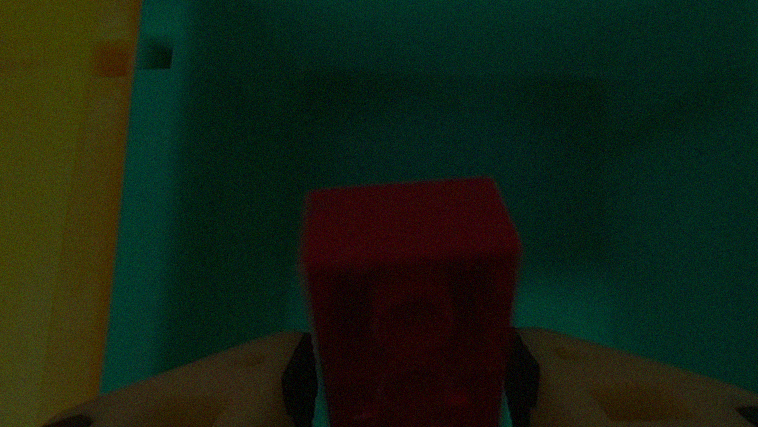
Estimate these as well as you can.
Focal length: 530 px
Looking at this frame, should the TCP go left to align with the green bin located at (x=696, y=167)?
No.
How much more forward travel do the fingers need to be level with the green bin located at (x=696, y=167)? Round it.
3 cm.
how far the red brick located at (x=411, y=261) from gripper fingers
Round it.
3 cm.
